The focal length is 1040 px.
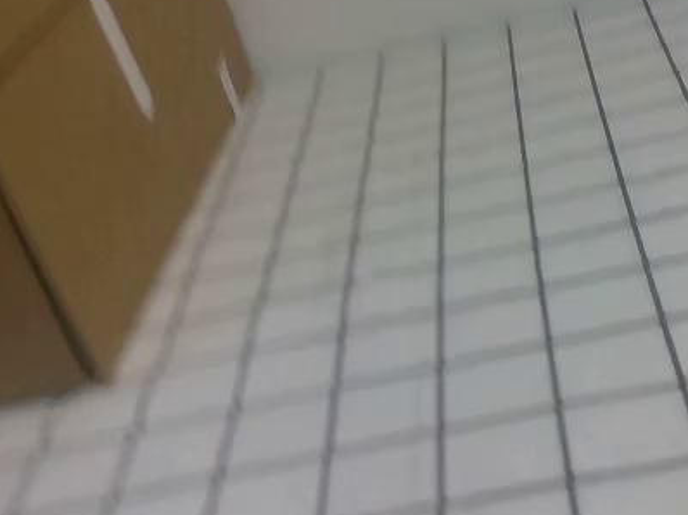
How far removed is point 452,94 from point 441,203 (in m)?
0.132

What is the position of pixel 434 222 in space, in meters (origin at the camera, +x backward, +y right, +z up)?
(-0.515, 0.045, 0.018)

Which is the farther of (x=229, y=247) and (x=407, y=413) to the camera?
(x=229, y=247)

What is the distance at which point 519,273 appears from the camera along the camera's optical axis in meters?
0.455

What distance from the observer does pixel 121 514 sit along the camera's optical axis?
41.3 cm

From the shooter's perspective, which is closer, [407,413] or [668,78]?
[407,413]

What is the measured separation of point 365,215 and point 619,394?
20.4cm

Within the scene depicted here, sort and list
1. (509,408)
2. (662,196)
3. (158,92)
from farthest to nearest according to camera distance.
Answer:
1. (158,92)
2. (662,196)
3. (509,408)

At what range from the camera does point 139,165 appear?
1.794 ft

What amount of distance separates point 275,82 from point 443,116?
17.5 centimetres

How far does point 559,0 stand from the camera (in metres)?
0.686

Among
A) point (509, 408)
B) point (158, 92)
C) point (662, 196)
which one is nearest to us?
point (509, 408)

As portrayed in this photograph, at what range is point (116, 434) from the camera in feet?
1.495

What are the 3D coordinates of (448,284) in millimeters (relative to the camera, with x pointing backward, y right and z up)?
(-465, 47, -12)

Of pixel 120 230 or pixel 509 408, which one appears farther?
pixel 120 230

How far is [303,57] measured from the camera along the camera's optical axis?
2.386ft

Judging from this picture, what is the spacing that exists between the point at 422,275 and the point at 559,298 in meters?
0.072

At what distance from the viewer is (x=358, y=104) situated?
2.188ft

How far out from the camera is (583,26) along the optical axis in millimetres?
661

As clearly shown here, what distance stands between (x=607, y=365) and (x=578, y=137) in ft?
0.614

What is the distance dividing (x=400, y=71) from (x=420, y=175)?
0.503 feet

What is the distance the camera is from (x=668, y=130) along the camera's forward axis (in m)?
0.518

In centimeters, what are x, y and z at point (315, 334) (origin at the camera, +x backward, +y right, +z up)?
(-46.6, -1.3, -3.4)
